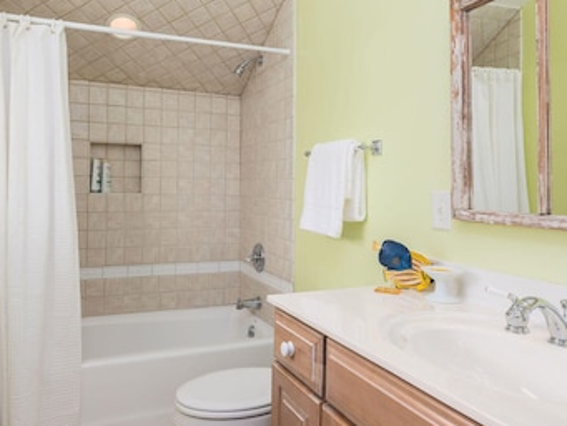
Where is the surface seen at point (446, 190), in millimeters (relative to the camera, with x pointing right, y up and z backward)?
(509, 75, -1432)

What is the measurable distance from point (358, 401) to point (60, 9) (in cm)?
235

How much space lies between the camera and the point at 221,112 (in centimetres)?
318

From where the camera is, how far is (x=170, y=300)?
3.07 metres

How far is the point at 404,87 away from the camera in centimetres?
159

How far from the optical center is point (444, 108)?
4.68 ft

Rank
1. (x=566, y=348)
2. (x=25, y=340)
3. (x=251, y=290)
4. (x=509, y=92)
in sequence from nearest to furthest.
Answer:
1. (x=566, y=348)
2. (x=509, y=92)
3. (x=25, y=340)
4. (x=251, y=290)

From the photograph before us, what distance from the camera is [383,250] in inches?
58.6

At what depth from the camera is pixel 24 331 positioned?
189 cm

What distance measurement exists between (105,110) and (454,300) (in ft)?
8.05

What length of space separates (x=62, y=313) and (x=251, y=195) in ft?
4.66

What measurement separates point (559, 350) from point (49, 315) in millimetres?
1919

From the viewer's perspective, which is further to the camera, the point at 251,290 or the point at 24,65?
the point at 251,290

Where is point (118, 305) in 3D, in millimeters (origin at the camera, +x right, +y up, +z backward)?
(-1082, -596, -2939)

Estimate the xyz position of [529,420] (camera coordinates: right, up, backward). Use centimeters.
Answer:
(35, -29, -66)

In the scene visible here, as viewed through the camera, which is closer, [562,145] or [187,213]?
[562,145]

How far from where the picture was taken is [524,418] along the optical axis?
0.67 m

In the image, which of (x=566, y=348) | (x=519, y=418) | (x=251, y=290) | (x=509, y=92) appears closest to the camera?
(x=519, y=418)

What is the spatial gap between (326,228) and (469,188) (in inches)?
25.9

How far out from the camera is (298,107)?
2396mm

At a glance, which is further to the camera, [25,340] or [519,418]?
[25,340]

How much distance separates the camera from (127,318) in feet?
9.26

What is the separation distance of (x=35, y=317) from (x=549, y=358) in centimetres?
188
